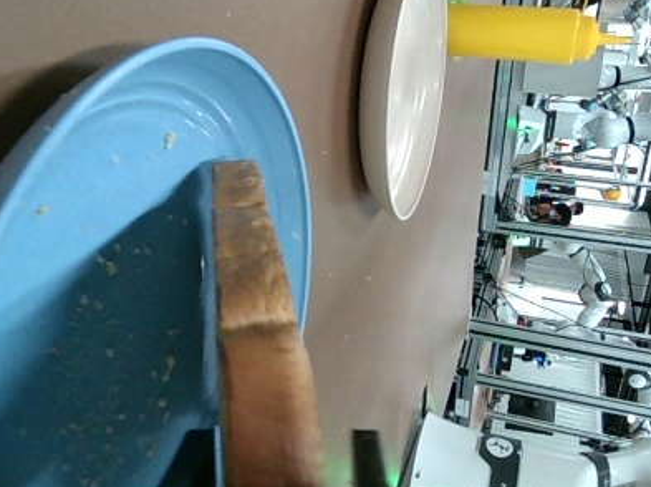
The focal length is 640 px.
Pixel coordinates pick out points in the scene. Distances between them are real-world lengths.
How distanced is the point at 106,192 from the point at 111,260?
0.070 feet

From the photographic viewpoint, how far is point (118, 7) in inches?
7.45

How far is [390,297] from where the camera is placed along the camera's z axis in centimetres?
62.9

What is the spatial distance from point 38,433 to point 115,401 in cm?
3.4

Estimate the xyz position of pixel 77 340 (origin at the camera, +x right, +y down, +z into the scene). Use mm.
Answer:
(-71, 28, 184)

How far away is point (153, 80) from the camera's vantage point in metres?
0.191

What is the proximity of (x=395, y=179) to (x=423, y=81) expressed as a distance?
3.76 inches

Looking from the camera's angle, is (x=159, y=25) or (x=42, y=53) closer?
(x=42, y=53)

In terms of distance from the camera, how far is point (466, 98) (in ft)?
3.060

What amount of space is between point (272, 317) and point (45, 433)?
0.076 m

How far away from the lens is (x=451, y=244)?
1020 mm

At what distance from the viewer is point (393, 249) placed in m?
0.613

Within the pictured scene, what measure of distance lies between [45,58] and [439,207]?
2.356 feet

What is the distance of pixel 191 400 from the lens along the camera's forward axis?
254mm

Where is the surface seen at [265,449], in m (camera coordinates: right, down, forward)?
(-0.012, 0.041, 0.128)

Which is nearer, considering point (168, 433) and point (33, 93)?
point (33, 93)

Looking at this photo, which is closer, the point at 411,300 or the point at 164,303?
the point at 164,303

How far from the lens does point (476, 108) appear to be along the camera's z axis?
1057 millimetres

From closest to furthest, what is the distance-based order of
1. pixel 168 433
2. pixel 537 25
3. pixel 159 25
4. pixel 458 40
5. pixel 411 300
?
1. pixel 159 25
2. pixel 168 433
3. pixel 537 25
4. pixel 458 40
5. pixel 411 300

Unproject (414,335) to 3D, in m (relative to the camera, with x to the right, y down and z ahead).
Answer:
(0.112, 0.115, 0.810)

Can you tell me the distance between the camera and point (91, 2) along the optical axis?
17.8 cm

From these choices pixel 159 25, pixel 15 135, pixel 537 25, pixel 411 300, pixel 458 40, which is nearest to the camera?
pixel 15 135

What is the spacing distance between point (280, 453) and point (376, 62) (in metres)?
0.316
